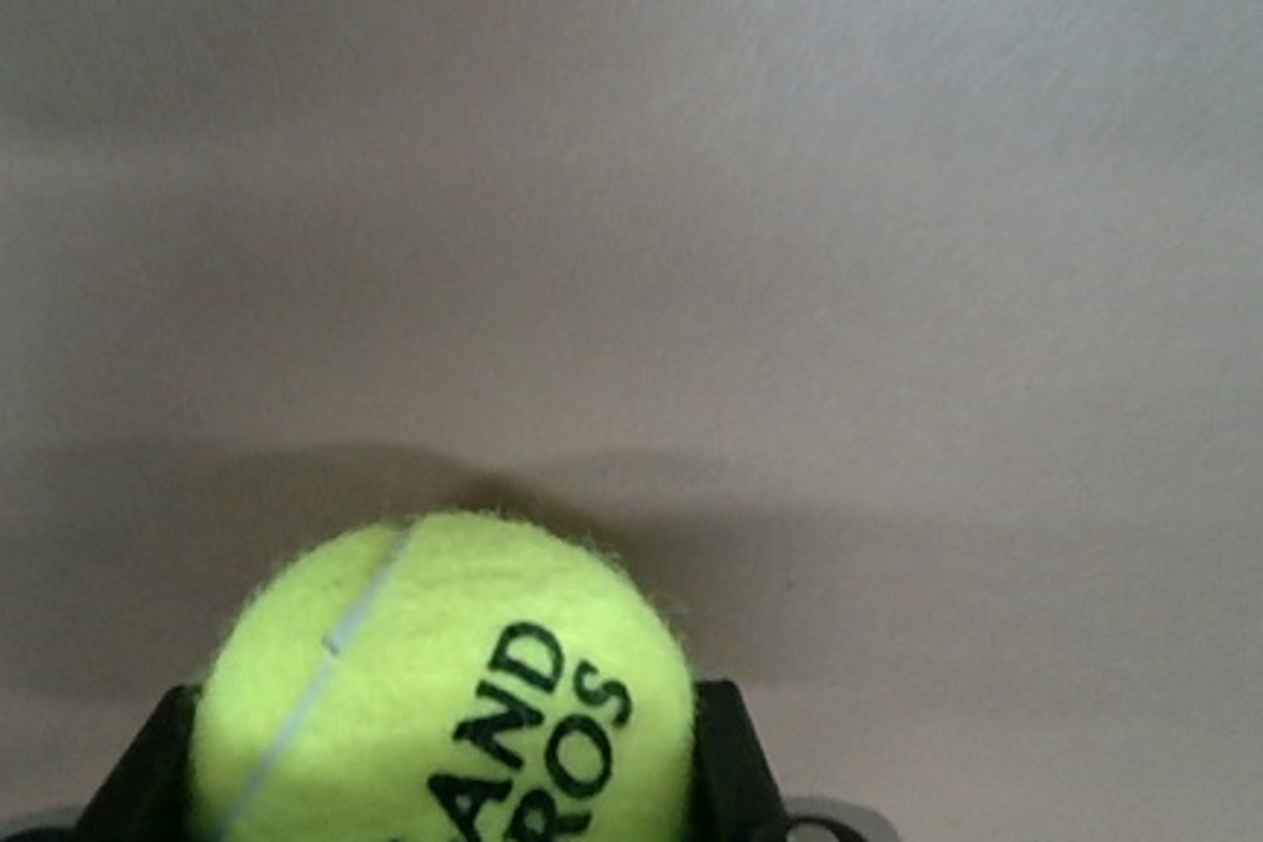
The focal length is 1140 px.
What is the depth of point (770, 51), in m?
0.149
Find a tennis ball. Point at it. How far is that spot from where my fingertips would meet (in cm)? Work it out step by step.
Where the fingertips would meet: pixel (452, 732), depth ≈ 16.4 cm
Tennis ball: pixel (440, 752), depth ≈ 12.4 cm
Forward = object depth − fingertip depth = 12.4 − 16.4 = -4.0 cm
Right of the fingertips ≈ 0.1 cm
Down from the fingertips ≈ -1.2 cm
Total distance = √(forward² + right² + down²) = √((-4.0)² + 0.1² + (-1.2)²) = 4.2 cm
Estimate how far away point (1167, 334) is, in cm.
16.2
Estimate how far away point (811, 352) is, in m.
0.163
